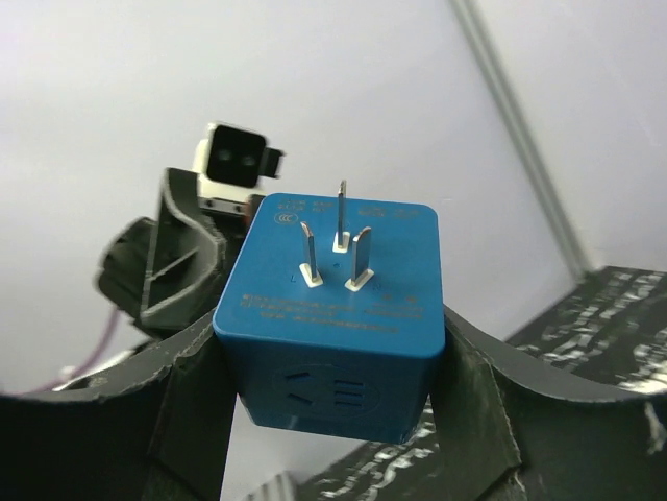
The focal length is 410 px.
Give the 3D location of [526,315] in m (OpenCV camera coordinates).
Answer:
(0.376, 0.121, 0.807)

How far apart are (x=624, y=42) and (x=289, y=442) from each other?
2.706ft

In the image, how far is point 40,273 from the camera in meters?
0.637

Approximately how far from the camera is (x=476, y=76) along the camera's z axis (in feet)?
2.568

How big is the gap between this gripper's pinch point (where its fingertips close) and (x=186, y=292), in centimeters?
8.5

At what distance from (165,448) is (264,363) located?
3.4 centimetres

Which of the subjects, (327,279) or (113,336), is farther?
(113,336)

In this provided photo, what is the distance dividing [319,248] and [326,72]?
0.675 metres

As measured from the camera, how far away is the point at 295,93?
2.322 feet

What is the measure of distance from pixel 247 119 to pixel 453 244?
44.8cm

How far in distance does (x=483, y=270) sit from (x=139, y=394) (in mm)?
818

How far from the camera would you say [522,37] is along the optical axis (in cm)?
68.4

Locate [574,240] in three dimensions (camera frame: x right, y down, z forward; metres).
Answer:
(0.494, -0.030, 0.843)

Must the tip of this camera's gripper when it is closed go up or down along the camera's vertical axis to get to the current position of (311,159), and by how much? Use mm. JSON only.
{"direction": "up", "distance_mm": 188}

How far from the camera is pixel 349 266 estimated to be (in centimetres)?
11.7

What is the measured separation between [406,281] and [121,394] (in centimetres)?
7.3

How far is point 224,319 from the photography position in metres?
0.104

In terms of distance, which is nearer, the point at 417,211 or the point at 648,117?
the point at 417,211

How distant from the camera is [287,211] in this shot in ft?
0.441

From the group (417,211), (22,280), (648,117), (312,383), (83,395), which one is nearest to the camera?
(83,395)

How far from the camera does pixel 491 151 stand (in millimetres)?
803

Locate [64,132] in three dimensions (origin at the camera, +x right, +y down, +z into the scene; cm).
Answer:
(-42.8, -19.2, 63.1)

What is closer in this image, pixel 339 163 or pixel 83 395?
pixel 83 395

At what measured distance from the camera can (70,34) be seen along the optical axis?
62.4 centimetres

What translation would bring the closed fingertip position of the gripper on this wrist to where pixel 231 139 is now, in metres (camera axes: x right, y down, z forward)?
(-0.076, -0.104, 0.148)

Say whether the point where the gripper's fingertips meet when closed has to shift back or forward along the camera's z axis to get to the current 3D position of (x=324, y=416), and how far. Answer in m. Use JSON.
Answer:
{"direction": "back", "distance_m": 0.023}

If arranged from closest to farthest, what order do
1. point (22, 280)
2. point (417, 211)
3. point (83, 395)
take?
point (83, 395)
point (417, 211)
point (22, 280)
